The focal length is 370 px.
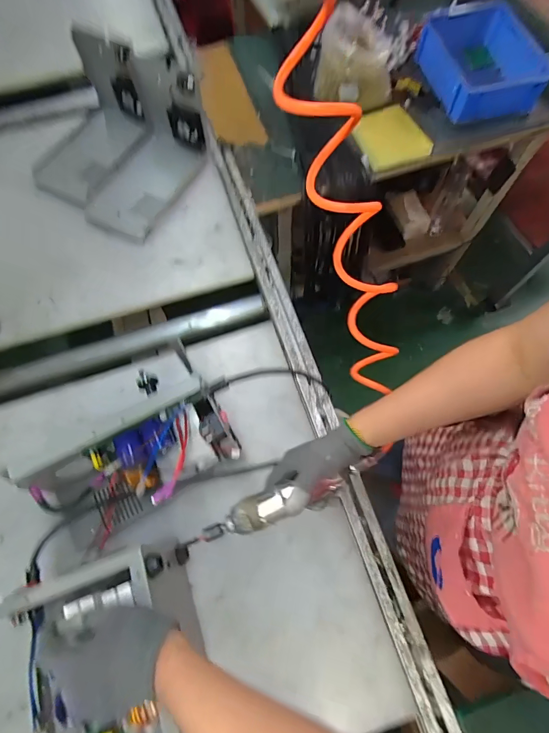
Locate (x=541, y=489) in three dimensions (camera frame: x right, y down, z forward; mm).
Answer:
(172, 79, 238)

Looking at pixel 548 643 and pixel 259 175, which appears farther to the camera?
pixel 259 175

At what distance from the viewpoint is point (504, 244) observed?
1440 millimetres

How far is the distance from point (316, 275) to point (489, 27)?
71.9cm

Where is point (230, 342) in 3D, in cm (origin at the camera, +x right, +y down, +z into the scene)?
(-7.8, -4.3, 66.3)

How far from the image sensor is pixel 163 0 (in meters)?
0.986

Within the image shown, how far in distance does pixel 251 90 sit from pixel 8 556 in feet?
3.525

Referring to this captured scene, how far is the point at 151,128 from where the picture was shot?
0.848 meters

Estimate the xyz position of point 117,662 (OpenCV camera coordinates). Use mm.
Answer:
(-143, 269, 336)

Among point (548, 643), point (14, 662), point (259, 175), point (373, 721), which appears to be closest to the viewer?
point (548, 643)

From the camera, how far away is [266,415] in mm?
627

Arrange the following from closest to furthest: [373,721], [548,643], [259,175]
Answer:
1. [548,643]
2. [373,721]
3. [259,175]

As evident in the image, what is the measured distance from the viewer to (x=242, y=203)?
782 mm

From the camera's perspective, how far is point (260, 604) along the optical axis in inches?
20.33

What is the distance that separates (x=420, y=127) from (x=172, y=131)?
54.8cm

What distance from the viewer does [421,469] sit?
2.041ft

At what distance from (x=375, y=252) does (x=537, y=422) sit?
109.4 cm

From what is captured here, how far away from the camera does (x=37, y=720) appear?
39.1 cm

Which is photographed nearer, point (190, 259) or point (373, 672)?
point (373, 672)

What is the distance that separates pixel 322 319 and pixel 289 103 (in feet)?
3.903

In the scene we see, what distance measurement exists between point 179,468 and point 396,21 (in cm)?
130.0

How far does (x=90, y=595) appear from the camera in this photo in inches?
15.95

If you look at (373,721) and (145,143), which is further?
(145,143)
